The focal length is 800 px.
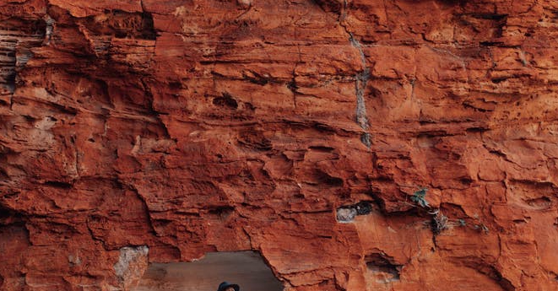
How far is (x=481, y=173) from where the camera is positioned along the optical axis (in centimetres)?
797

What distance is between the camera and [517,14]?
8237mm

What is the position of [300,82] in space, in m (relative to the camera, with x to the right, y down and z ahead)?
(0.20, -0.60, 7.71)

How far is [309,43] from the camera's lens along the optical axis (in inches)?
307

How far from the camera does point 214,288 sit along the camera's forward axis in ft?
25.6

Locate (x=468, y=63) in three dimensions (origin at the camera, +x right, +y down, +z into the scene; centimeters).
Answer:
(186, -81, 813)

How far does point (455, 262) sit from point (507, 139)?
1.44 metres

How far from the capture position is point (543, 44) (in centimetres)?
832

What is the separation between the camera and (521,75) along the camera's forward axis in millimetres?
8195

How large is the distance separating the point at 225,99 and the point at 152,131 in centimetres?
76

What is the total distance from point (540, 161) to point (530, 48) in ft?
3.74

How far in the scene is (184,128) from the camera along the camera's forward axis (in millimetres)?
7497

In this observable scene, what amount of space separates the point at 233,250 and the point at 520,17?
3.72 m

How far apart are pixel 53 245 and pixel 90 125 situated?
1167 millimetres

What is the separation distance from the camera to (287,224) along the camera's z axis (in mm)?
7451

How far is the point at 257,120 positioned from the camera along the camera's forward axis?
25.0 ft

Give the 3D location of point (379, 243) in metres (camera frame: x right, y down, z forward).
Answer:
(0.95, 0.93, 7.61)

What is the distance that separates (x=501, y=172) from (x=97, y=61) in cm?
406
